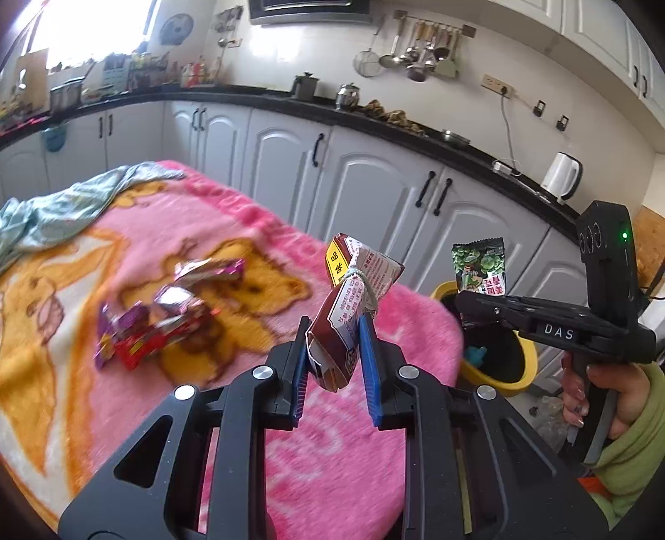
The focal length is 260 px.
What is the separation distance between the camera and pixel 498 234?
679 millimetres

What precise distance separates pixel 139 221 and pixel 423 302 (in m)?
0.46

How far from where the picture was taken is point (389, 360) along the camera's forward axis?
84 millimetres

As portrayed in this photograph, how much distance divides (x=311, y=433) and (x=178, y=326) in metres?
0.15

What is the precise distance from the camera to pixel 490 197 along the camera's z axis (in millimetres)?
646

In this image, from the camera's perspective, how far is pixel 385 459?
167mm

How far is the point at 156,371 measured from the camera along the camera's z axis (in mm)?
175

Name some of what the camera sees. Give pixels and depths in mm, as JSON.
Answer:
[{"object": "crumpled carton", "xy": [349, 308], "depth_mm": 113}]

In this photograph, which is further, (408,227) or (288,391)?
(408,227)

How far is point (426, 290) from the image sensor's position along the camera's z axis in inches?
35.29

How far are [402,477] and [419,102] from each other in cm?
139.7

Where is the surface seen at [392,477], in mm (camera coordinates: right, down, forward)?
(49, 177, 152)

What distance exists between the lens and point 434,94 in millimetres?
1000

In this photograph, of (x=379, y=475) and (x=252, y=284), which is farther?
(x=252, y=284)

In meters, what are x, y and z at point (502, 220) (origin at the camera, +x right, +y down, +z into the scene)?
(0.522, -0.135, 0.653)

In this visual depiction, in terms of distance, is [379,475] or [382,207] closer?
[379,475]

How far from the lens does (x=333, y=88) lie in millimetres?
1217

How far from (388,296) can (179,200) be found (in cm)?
40.3
